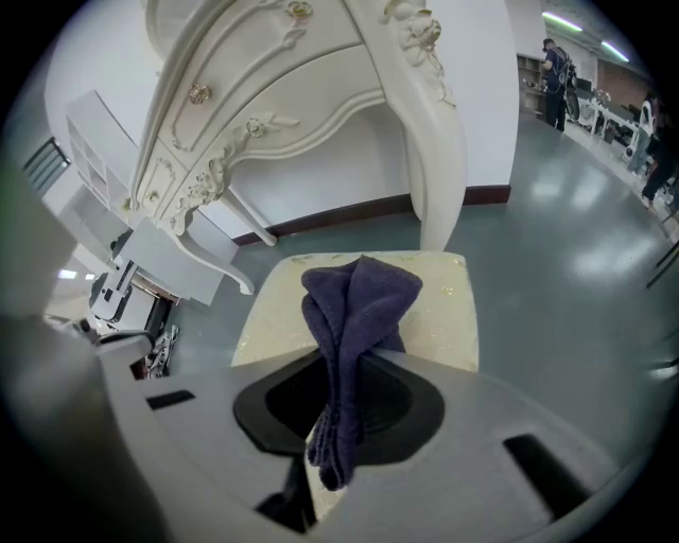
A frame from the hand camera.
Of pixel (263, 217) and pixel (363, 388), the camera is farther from pixel (263, 217).
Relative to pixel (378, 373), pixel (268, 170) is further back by 61 centimetres.
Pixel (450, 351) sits 9 centimetres from the camera.
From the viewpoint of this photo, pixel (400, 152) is 53 centimetres away.
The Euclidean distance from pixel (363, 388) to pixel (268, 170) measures 90 centimetres.
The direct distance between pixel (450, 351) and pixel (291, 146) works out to 28 centimetres.
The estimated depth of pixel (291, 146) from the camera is 18 centimetres.
